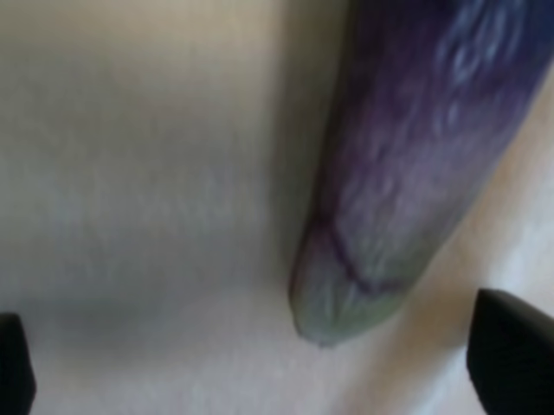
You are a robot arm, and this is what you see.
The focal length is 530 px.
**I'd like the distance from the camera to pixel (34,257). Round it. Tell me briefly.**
The photo places pixel (34,257) at a depth of 0.12 metres.

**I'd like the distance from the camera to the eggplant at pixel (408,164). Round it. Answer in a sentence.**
The photo places the eggplant at pixel (408,164) at a depth of 0.09 metres.

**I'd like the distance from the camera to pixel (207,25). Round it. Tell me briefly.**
The photo places pixel (207,25) at a depth of 0.11 metres.

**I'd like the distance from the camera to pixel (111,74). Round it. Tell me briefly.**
The photo places pixel (111,74) at a depth of 0.11 metres.

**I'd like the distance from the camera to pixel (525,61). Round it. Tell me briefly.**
The photo places pixel (525,61) at a depth of 0.08 metres.

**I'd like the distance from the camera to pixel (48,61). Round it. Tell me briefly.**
The photo places pixel (48,61) at a depth of 0.11 metres.

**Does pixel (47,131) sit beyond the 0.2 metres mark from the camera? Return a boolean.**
False

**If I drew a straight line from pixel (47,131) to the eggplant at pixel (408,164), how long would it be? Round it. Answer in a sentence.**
From pixel (47,131) to the eggplant at pixel (408,164) it is 0.07 metres.

